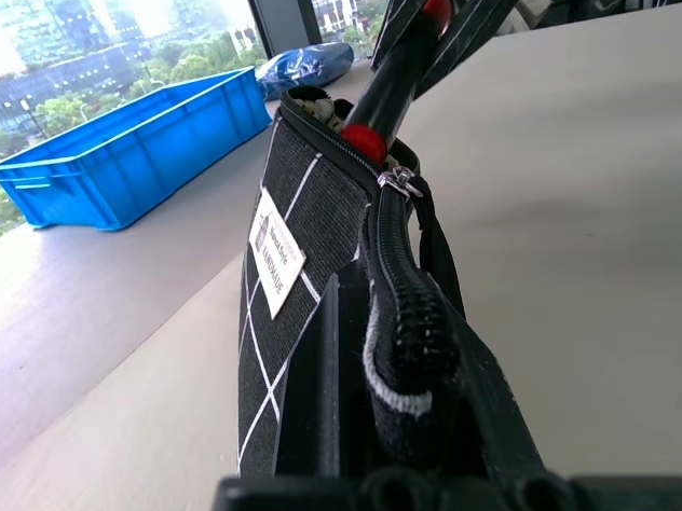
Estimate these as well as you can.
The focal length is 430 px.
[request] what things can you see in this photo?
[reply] a dark zippered pouch with white lines and a red and black object sticking out, a blue plastic bin, a shiny blue package, a pale table and a window with trees and buildings outside.
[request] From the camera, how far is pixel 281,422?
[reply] 6.5 centimetres.
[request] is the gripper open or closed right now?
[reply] closed on the fabric pouch
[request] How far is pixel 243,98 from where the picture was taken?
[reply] 55.8 centimetres.
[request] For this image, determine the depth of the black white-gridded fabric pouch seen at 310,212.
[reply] 12.6 centimetres.
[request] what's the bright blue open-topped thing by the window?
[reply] a plastic bin
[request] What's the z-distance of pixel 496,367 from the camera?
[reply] 6.8 centimetres.
